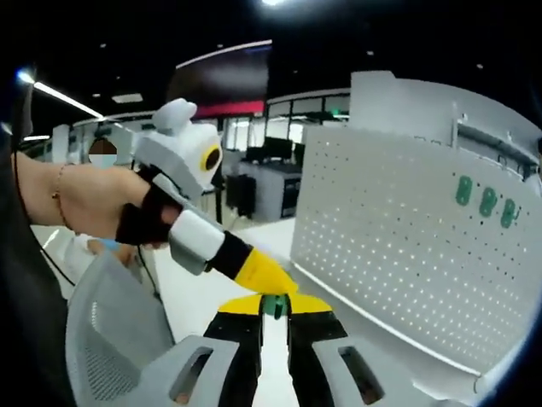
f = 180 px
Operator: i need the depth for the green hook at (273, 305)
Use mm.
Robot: Depth: 110 mm.
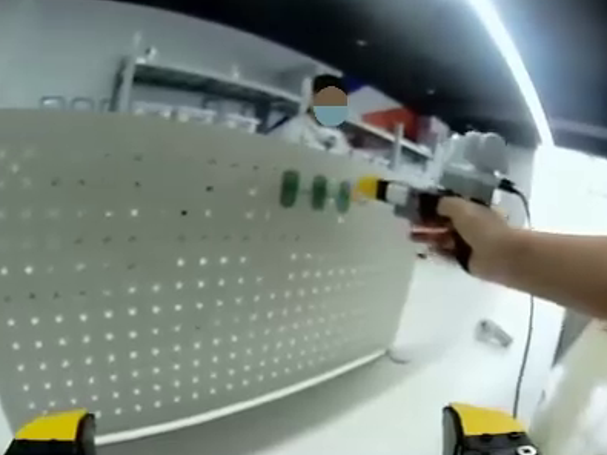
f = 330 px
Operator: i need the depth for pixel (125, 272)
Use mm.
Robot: Depth: 275 mm.
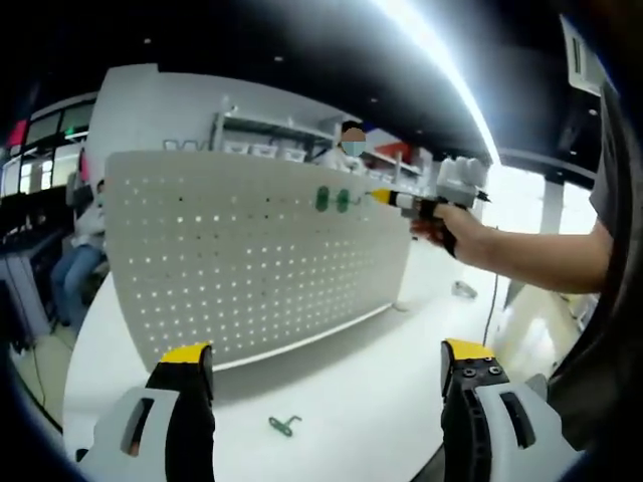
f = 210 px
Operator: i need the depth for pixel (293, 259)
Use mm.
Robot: Depth: 365 mm.
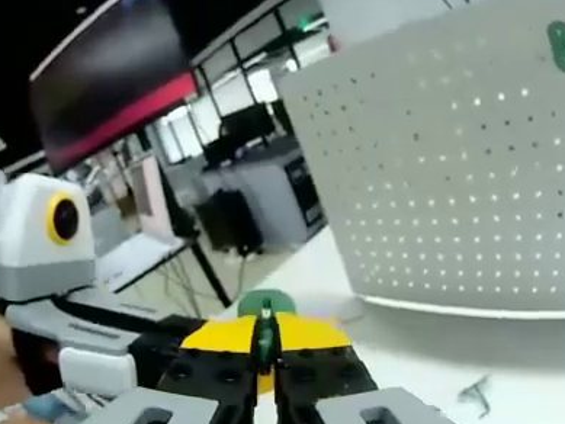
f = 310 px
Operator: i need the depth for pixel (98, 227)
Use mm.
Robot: Depth: 3787 mm.
